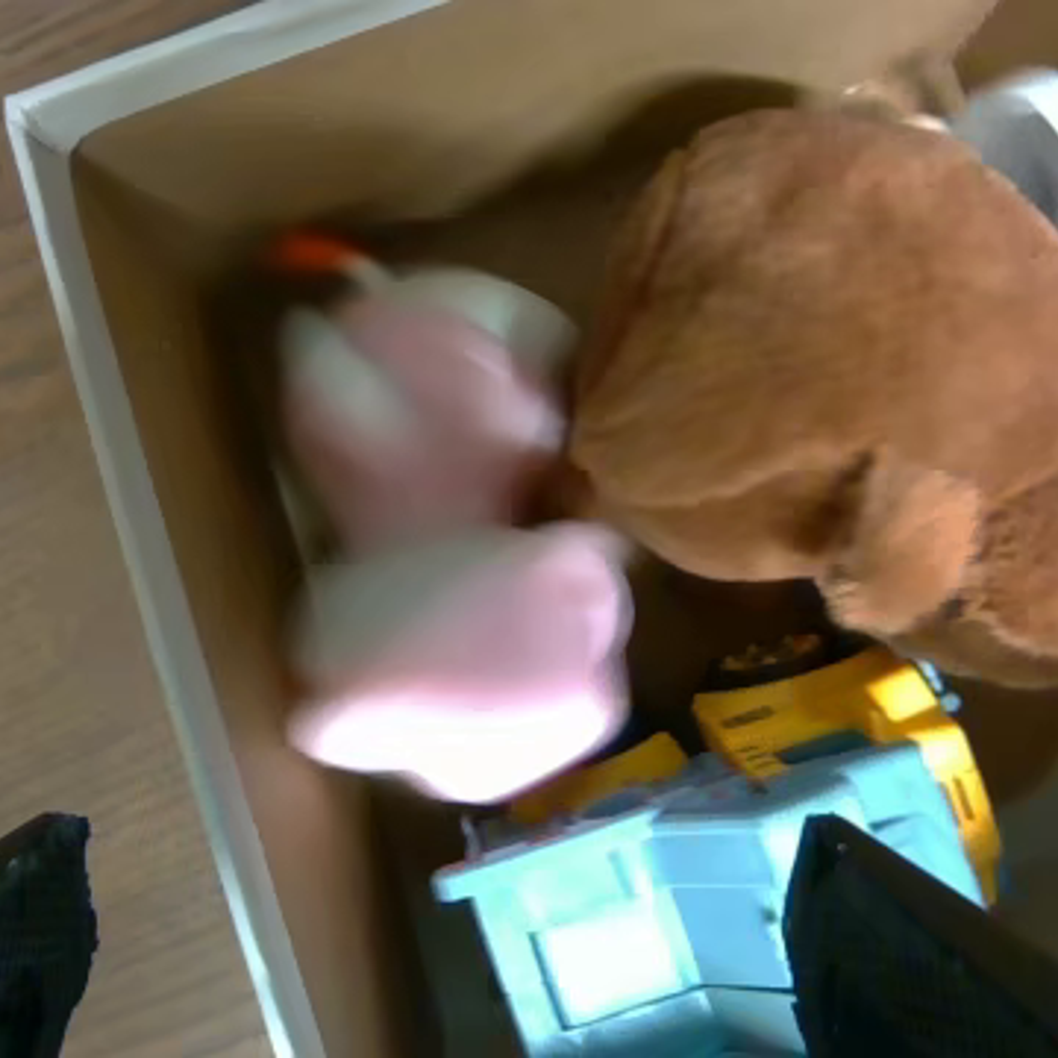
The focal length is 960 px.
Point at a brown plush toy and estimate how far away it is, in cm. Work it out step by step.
Pixel: (883, 415)
Endpoints: (834, 616), (1000, 176)
Apparent span = √((1000 - 834)² + (616 - 176)²) = 470 px
Actual span ≈ 7.2 cm
Depth = focal length · actual span / apparent span = 960 · 7.2 / 470 = 14.7 cm
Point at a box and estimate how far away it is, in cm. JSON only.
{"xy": [321, 107], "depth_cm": 15.6}
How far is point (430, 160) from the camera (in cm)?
18.8
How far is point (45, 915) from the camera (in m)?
0.091
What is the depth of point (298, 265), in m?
0.216
